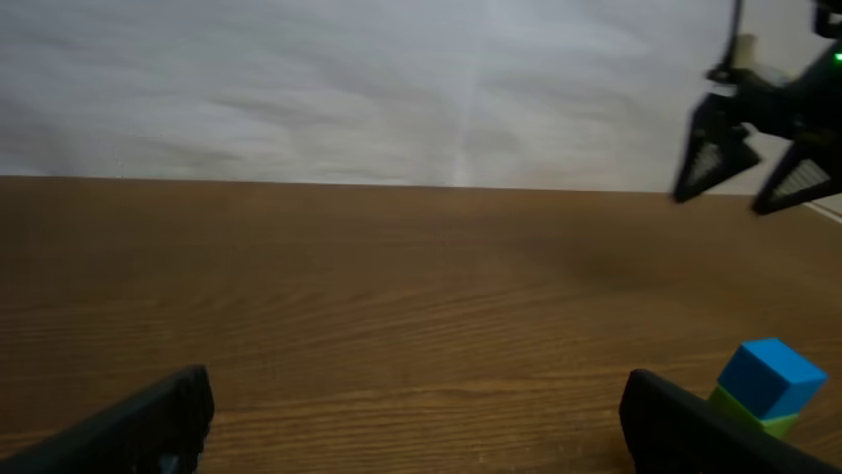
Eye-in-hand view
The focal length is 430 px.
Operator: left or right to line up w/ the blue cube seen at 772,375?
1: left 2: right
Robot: 2
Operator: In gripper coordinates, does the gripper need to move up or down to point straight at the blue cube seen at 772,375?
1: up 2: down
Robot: 2
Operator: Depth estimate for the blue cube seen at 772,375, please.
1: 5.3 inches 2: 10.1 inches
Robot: 2
